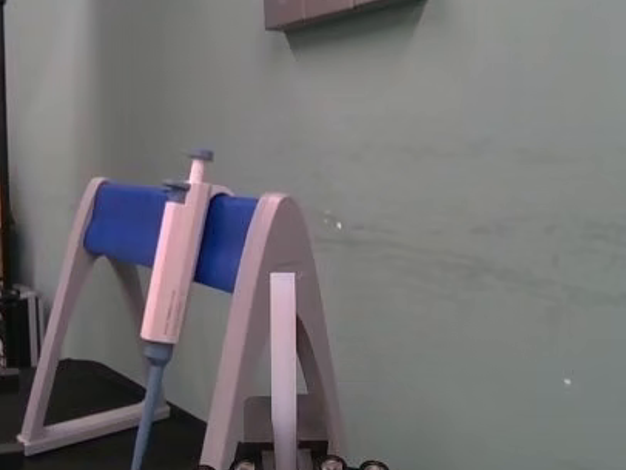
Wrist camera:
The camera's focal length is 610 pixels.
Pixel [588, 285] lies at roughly 647 mm from the camera.
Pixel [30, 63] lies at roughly 1589 mm from the camera.
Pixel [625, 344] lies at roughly 630 mm from the camera.
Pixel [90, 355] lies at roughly 1506 mm from the camera.
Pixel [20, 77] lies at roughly 1653 mm from the camera.
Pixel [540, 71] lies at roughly 653 mm from the camera.
